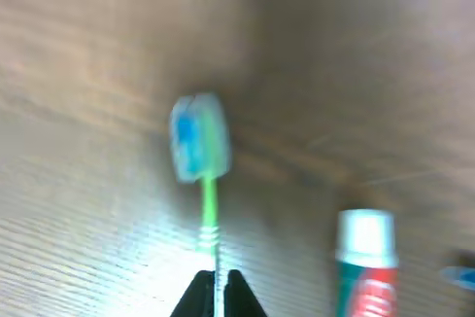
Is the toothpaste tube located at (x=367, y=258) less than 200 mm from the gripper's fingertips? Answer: yes
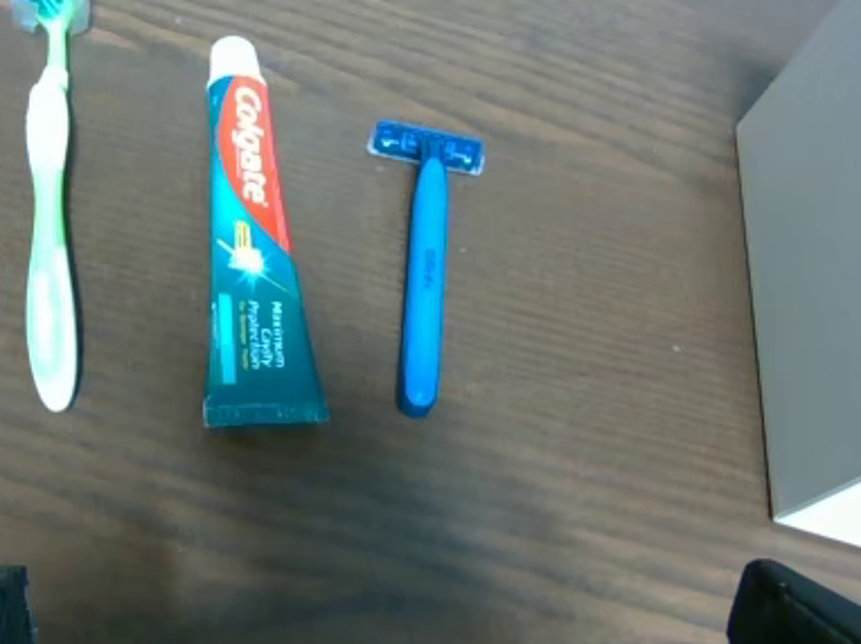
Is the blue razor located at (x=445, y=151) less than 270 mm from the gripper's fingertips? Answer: yes
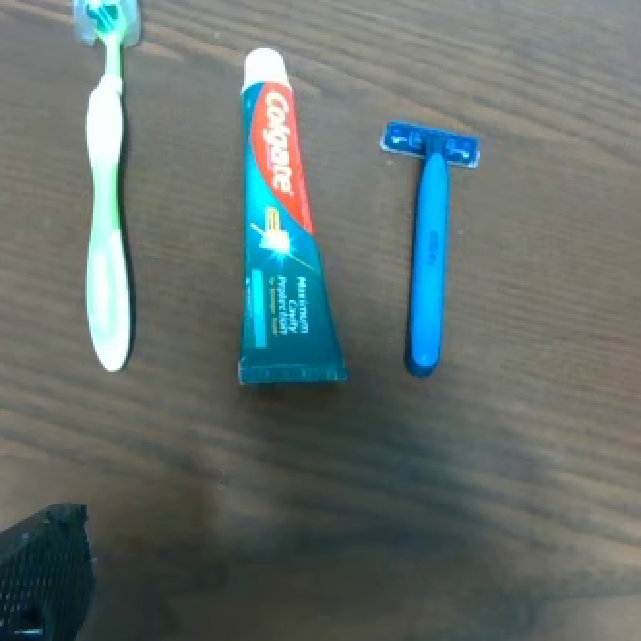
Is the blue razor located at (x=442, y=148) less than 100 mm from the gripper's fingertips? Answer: no
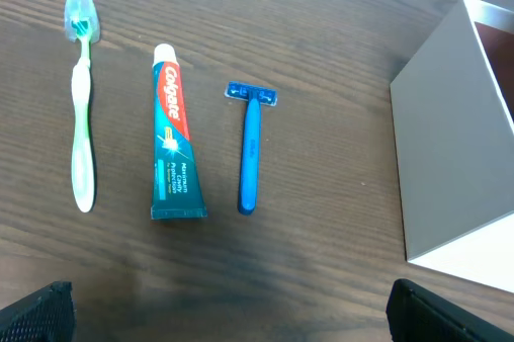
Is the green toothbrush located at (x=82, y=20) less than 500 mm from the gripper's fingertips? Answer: yes
